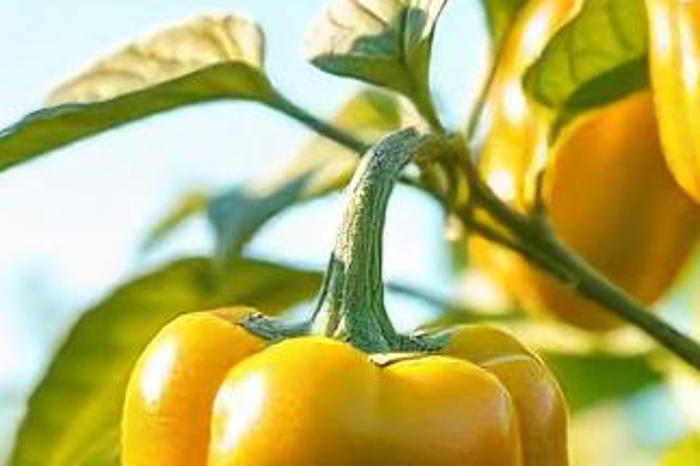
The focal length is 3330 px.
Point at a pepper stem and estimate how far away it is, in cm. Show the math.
Location: (367, 246)
Opposite edges: (347, 343), (402, 128)
Apparent span = sqrt((402 - 347)**2 + (343 - 128)**2) = 222 px
Actual span ~ 3.6 cm
Depth = focal length * actual span / apparent span = 3330 * 3.6 / 222 = 54.0 cm
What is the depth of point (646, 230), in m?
0.629
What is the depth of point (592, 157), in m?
0.625
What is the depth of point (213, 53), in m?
0.561
